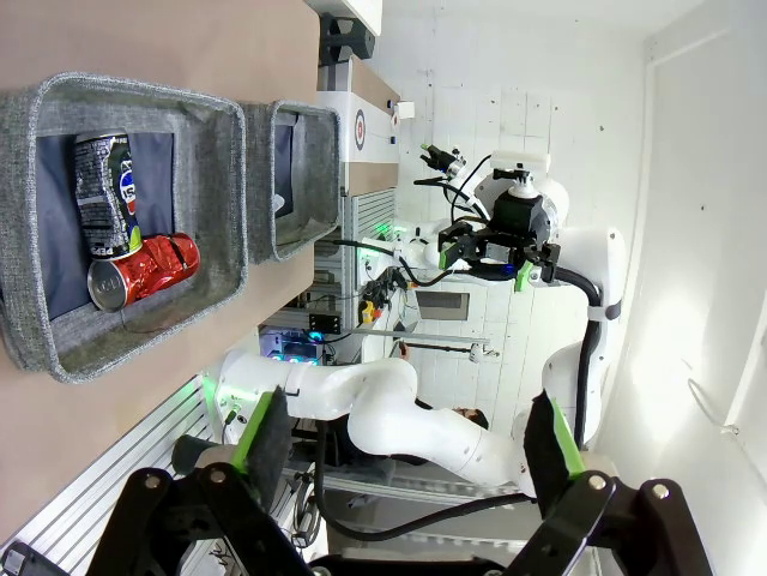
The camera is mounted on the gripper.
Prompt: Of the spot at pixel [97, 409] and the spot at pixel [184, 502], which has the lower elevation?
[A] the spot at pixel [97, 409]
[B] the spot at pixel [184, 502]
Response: A

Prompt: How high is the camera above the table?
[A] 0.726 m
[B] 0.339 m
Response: B

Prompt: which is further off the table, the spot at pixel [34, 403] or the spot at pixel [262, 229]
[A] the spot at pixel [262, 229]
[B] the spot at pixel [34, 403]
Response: A

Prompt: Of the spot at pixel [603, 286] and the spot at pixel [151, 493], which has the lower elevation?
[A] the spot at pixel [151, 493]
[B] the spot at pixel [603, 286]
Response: A

